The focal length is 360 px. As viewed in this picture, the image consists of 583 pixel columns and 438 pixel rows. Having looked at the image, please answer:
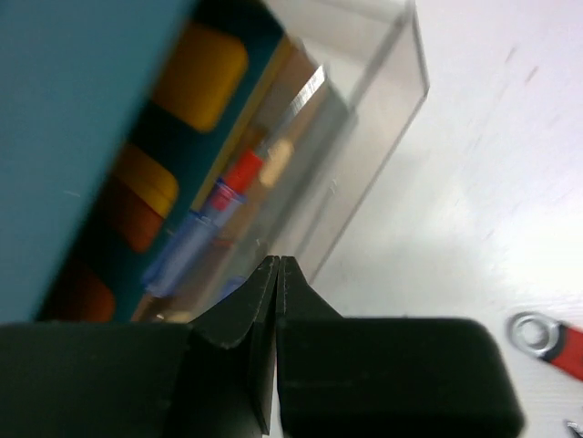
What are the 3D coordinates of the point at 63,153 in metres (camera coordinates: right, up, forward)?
(-0.139, 0.042, 0.212)

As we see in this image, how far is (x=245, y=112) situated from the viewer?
24.6cm

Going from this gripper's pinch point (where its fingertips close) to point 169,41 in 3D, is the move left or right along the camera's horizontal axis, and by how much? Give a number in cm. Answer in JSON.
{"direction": "left", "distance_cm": 5.8}

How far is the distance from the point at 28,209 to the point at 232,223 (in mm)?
140

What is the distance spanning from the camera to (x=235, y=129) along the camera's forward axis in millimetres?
247

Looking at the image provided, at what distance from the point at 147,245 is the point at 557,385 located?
334 millimetres

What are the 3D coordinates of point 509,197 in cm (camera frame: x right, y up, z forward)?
(18.3, 2.2, 30.0)

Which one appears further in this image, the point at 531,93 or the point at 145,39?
the point at 531,93

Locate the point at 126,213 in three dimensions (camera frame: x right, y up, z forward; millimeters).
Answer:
(-136, 9, 287)

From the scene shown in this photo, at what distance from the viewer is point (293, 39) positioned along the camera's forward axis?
9.49 inches

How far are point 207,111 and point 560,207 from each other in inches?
11.25

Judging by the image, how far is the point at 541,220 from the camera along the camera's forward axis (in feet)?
0.943

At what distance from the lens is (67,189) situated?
0.206m

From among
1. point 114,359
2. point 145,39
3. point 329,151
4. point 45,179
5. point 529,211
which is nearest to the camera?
point 114,359

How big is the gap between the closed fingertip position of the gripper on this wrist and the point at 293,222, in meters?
0.230

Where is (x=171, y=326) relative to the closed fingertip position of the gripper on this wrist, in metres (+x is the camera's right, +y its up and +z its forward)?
(-0.006, 0.006, -0.115)

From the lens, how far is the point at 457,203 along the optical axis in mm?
319

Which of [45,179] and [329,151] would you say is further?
[329,151]

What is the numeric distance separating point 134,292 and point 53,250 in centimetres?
8.1

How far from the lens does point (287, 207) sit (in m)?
0.360

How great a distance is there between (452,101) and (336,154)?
120mm

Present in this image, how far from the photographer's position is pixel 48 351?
33 mm

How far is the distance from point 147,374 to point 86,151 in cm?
20.7

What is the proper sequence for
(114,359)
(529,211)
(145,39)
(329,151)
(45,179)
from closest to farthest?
(114,359), (145,39), (45,179), (529,211), (329,151)

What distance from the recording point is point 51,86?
0.743 ft

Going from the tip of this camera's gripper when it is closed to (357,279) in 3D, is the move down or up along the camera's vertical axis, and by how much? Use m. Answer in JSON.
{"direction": "down", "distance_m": 0.039}
